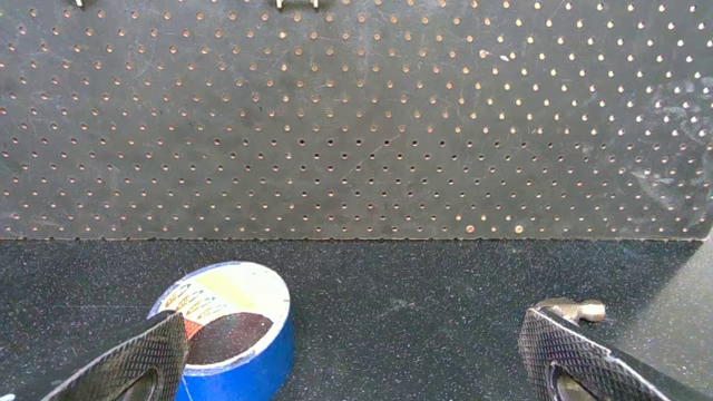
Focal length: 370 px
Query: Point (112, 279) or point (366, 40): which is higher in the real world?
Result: Point (366, 40) is higher.
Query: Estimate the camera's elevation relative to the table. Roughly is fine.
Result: The camera is at 23 cm.
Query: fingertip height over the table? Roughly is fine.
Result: I'd estimate 15 cm.
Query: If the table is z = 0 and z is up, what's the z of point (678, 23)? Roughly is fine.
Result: Its height is 20 cm.
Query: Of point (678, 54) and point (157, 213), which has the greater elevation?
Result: Point (678, 54) is higher.
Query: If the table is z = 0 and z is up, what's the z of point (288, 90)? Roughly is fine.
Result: It's 15 cm up.
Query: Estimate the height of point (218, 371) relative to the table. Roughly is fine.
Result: Its height is 5 cm.
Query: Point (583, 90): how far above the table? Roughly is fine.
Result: It's 15 cm up.
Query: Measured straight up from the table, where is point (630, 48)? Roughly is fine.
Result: Its height is 18 cm.
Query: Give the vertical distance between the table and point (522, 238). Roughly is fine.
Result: It's 0 cm up.
